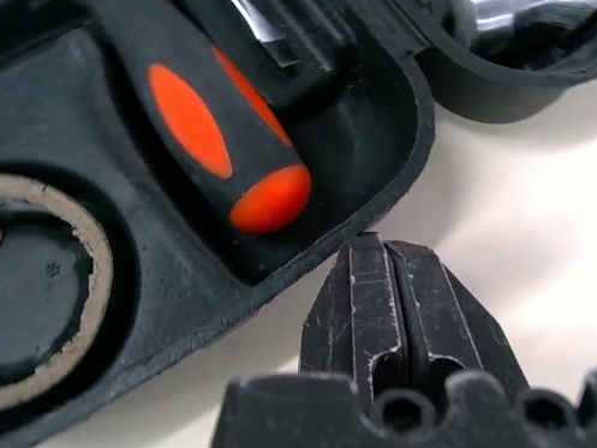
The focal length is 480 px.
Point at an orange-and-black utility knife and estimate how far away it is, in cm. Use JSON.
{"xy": [213, 119], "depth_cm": 11.9}
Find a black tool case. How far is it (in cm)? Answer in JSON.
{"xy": [60, 120], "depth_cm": 13.0}
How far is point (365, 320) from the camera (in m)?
0.069
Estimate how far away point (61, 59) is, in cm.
13.6
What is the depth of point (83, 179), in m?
0.125
